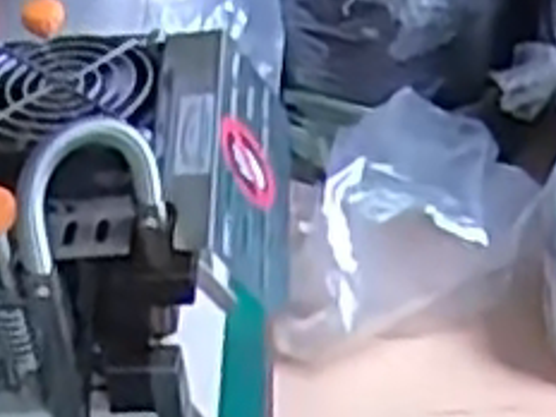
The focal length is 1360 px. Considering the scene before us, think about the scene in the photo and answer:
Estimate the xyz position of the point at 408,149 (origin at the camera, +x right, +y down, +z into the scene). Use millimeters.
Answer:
(184, -83, 1915)

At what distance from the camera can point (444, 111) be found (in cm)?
197.3

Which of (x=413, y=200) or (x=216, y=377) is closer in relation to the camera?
(x=216, y=377)

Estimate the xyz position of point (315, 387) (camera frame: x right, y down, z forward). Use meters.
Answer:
(0.048, 0.230, 1.758)

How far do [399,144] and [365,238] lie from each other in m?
0.225

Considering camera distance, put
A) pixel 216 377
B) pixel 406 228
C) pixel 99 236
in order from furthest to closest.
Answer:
1. pixel 406 228
2. pixel 216 377
3. pixel 99 236

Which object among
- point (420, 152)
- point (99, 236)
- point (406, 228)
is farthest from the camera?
point (420, 152)

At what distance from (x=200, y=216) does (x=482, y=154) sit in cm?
134.2

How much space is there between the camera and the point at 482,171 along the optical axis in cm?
183.0

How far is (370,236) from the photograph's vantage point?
1736 mm

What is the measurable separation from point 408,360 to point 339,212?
219 mm

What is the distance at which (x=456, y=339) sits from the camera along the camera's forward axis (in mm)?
1784

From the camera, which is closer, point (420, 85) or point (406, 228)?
point (406, 228)

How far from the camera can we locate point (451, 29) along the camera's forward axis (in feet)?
6.177

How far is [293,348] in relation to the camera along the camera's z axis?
1774 mm

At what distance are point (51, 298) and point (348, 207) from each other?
1.223 meters

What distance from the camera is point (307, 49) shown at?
1975mm

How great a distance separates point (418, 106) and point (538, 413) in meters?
0.476

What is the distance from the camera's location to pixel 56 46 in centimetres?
58.7

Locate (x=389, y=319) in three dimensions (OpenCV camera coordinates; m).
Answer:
(0.147, 0.147, 1.788)

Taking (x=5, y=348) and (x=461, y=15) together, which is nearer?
(x=5, y=348)

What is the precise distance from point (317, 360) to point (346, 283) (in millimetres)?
114

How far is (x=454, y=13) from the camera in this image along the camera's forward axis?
1853 mm
